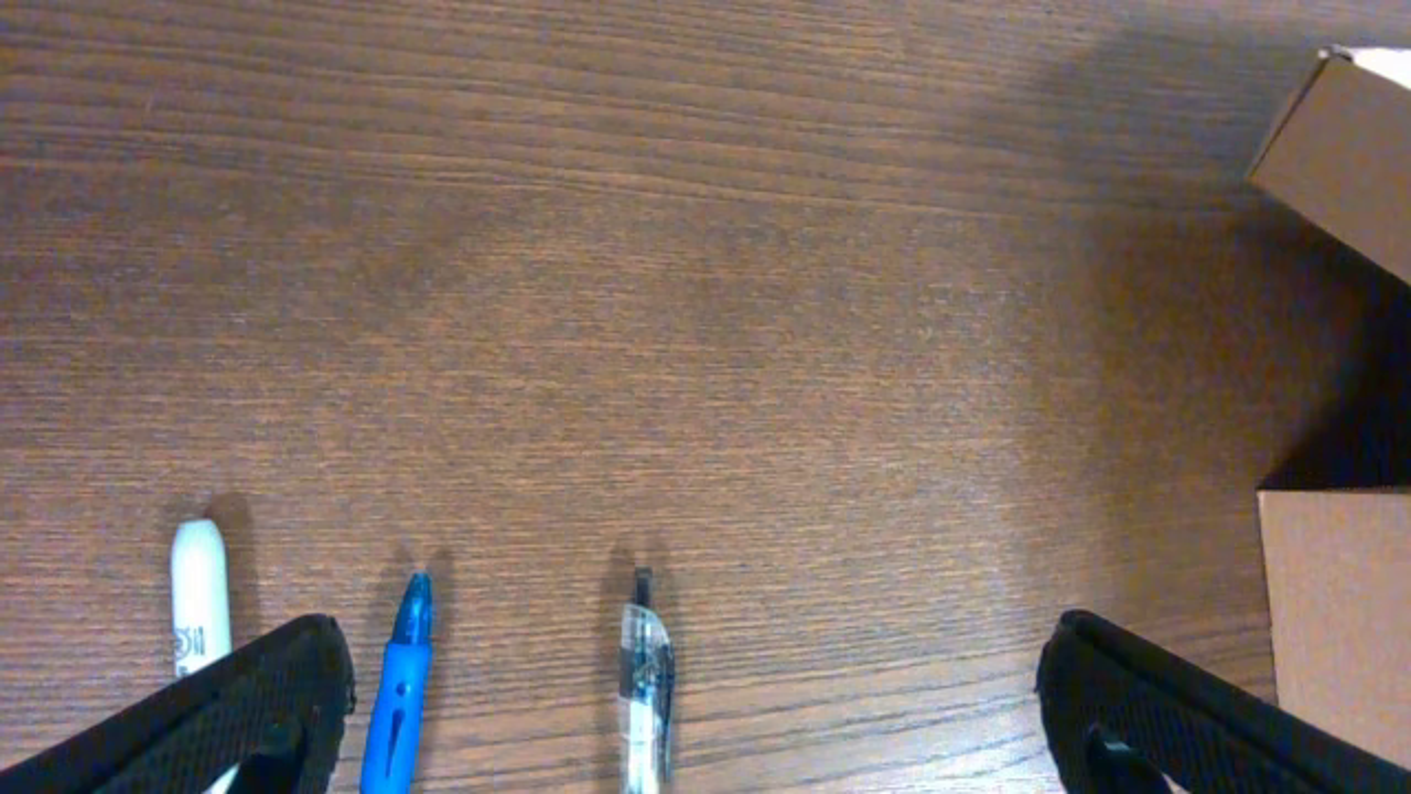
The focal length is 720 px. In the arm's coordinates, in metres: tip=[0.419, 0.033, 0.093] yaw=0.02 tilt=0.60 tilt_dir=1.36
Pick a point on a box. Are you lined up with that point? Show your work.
Box: pixel (1330, 166)
Spot straight below the gripper: (644, 567)
Error right in the picture ≈ 0.196 m
Error up in the picture ≈ 0.118 m
Picture right, in the arm's axes = (cos(yaw), sin(yaw)) = (cos(0.02), sin(0.02)) = (1.000, 0.020)
Picture up, in the arm's axes = (-sin(yaw), cos(yaw)) = (-0.020, 1.000)
Move = error right × picture right + error up × picture up = 0.196 × (1.000, 0.020) + 0.118 × (-0.020, 1.000) = (0.194, 0.122) m
New position = tip + move = (0.419, 0.033) + (0.194, 0.122) = (0.613, 0.155) m
Distance to move = √(0.194² + 0.122²) = 0.229 m
Lined up (within 0.02 m)? 0.229 ≥ 0.02, so no
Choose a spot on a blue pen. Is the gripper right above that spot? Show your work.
Blue pen: pixel (393, 731)
Spot straight below the gripper: (644, 567)
Error right in the picture ≈ -0.061 m
Error up in the picture ≈ -0.037 m
Picture right, in the arm's axes = (cos(yaw), sin(yaw)) = (cos(0.02), sin(0.02)) = (1.000, 0.020)
Picture up, in the arm's axes = (-sin(yaw), cos(yaw)) = (-0.020, 1.000)
Move = error right × picture right + error up × picture up = -0.061 × (1.000, 0.020) + (-0.037) × (-0.020, 1.000) = (-0.060, -0.038) m
New position = tip + move = (0.419, 0.033) + (-0.060, -0.038) = (0.359, -0.005) m
Distance to move = √((-0.060)² + (-0.038)²) = 0.071 m
Lined up (within 0.02 m)? 0.071 ≥ 0.02, so no
